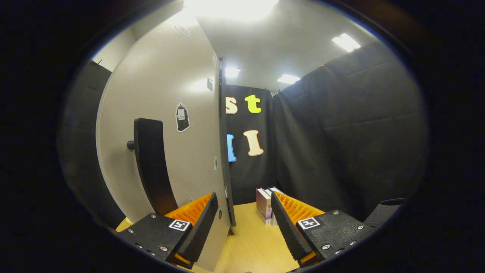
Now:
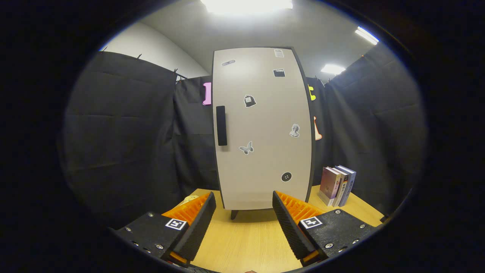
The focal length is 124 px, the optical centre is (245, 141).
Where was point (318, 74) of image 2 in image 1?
[270, 85]
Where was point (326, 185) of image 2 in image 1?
[260, 206]
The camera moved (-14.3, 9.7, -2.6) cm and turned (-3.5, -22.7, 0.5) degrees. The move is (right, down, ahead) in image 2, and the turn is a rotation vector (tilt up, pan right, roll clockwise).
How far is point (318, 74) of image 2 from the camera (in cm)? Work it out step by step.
In image 1: (270, 85)
Lens distortion: too large to triangulate
Depth by eye ≈ 276.8 cm
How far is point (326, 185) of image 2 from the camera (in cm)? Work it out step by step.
In image 1: (260, 206)
Lens distortion: too large to triangulate
Depth by eye ≈ 53.9 cm
